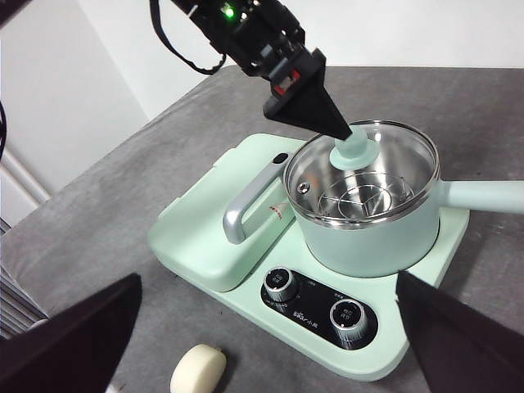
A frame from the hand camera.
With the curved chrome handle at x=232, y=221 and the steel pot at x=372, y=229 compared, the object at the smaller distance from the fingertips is the steel pot.
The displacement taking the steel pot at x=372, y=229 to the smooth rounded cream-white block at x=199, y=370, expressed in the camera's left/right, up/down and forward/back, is 17 cm to the left, 15 cm down and 5 cm forward.
